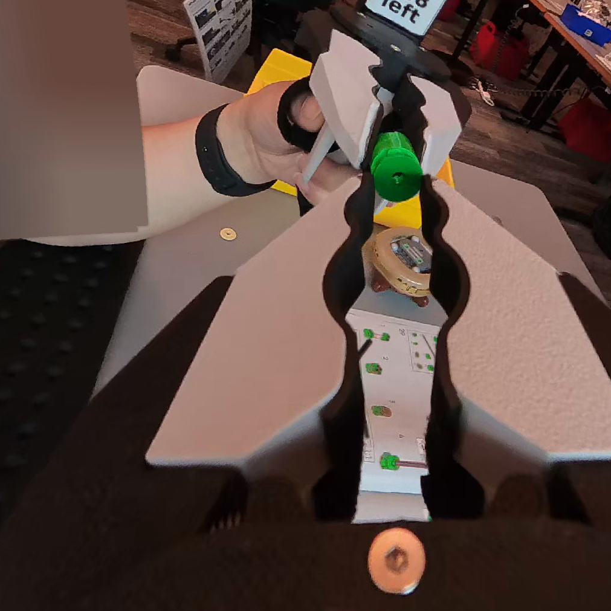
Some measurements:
In this image, the depth of point (526, 455) is roughly 6.4 cm.
Of point (370, 339) and point (593, 233), the camera is farther from point (593, 233).
Comparing how far point (602, 191) and point (171, 180) are from the camera, the farther is point (602, 191).
Of the two, point (596, 393) and point (411, 457), the farther is point (411, 457).
The estimated distance from point (370, 339) to point (602, 191) is 299.0 cm.
